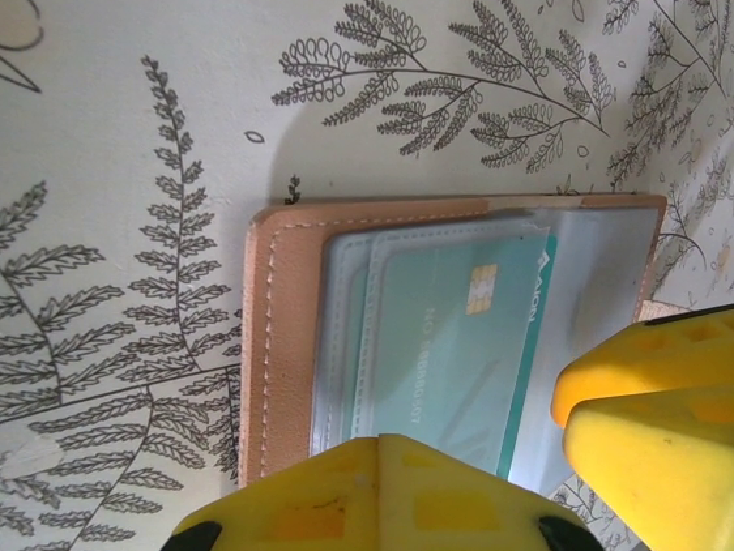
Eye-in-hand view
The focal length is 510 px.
Looking through the camera, the point at <238, 549> is about 5.9 cm away.
From the camera's viewpoint, the closer of the point at <712, 445> and the teal credit card at pixel <459, 340> is the point at <712, 445>.
A string stretched from the teal credit card at pixel <459, 340> to the point at <238, 549> would measure 7.2 cm.
The estimated distance from the point at <17, 206> to the point at <50, 145> is 0.9 cm.
The distance between the lens and the point at <80, 265> is 6.9 cm.
